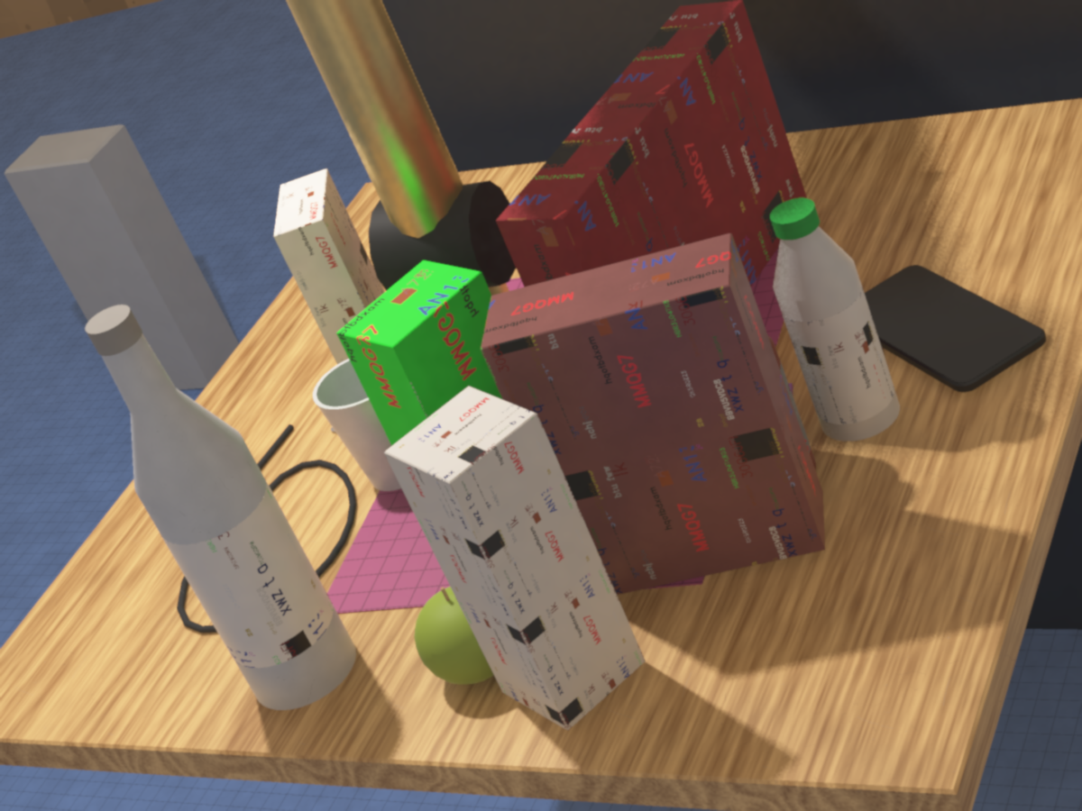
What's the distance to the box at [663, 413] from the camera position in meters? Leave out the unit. 1.26
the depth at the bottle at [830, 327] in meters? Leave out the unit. 1.34
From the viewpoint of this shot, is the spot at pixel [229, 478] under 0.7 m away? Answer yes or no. No
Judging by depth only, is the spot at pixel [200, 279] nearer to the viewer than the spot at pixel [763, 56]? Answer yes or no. No
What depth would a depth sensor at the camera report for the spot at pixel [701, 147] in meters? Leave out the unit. 1.53
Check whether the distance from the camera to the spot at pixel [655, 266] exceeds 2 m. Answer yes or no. No
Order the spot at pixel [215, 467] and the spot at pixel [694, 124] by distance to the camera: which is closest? spot at pixel [215, 467]
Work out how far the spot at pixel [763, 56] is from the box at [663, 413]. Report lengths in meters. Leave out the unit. 0.70
